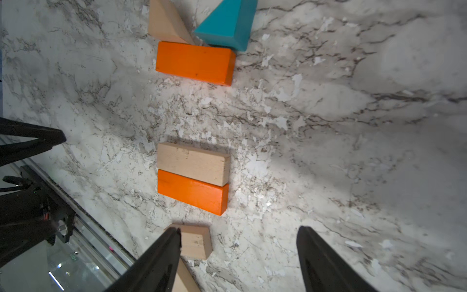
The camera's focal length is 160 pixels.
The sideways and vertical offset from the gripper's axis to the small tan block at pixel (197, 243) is 4 centimetres left and 9 centimetres down.
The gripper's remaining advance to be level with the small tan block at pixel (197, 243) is 6 centimetres.
